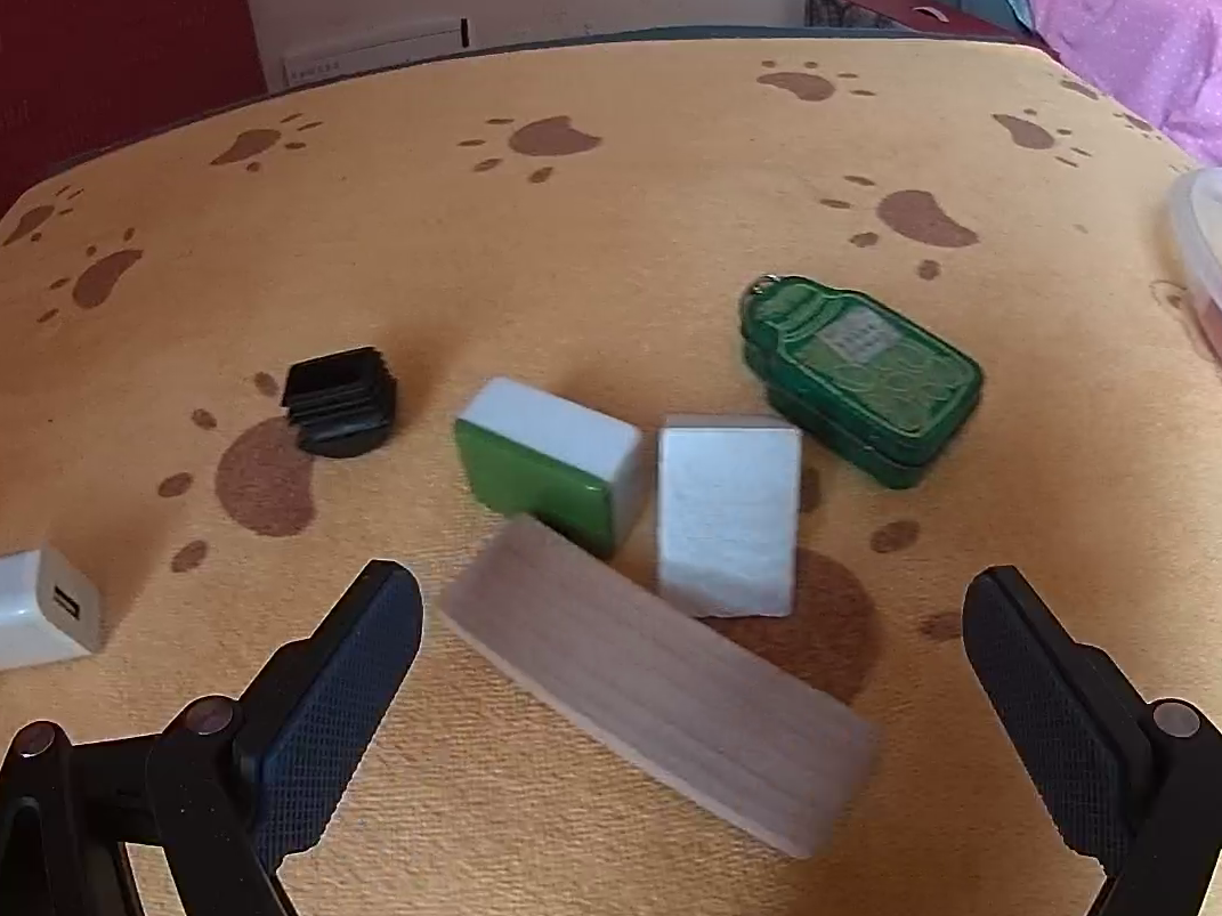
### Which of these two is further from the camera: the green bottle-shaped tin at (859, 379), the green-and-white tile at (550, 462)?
Farther: the green bottle-shaped tin

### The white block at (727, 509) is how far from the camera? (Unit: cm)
14.8 cm or so.

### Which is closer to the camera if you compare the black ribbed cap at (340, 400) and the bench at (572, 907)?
The bench.

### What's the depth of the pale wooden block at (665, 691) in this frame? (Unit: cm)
Roughly 12.3 cm from the viewpoint.

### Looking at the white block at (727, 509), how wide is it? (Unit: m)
0.031 m wide.

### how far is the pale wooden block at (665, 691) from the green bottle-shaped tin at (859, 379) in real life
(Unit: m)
Somewhere around 0.093 m.

